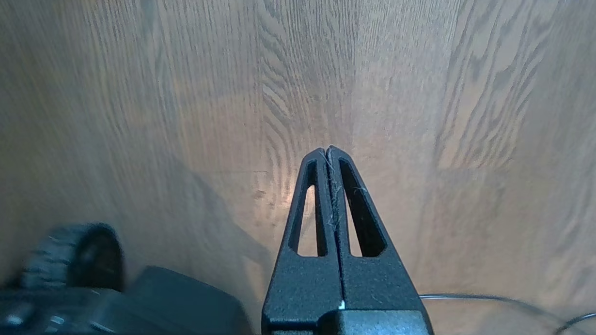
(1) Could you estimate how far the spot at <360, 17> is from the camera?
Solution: 38.8 cm
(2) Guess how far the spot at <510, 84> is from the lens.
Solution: 42.2 cm
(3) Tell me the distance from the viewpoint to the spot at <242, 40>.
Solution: 40.1 cm
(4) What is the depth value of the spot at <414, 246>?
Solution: 52.4 cm
